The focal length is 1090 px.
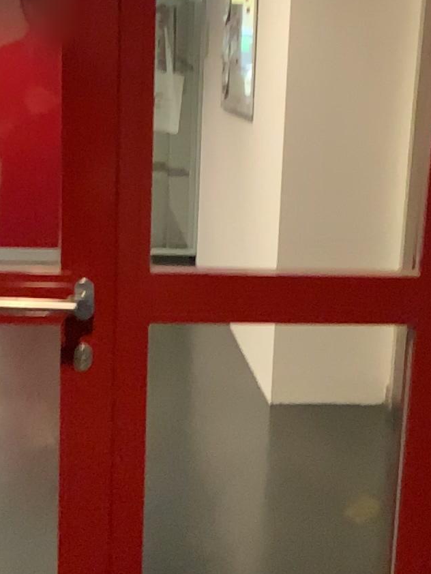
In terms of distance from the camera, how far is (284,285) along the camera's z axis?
6.42 feet

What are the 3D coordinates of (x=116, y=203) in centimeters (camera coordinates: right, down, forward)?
(-16, -14, 181)

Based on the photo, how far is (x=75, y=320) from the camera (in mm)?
1856

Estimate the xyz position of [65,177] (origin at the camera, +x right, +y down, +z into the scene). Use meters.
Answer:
(-0.25, -0.18, 1.81)

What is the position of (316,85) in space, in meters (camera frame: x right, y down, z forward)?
(0.42, -0.84, 4.54)

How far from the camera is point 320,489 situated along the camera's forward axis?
379cm

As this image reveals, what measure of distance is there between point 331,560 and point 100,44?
200cm

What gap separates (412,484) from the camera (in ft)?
6.50

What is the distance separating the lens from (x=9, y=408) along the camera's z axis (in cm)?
451

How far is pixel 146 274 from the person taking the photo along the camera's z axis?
1.87 meters

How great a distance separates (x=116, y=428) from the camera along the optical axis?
6.19 feet

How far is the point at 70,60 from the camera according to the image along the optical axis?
1.77m

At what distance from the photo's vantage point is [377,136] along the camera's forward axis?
179 inches
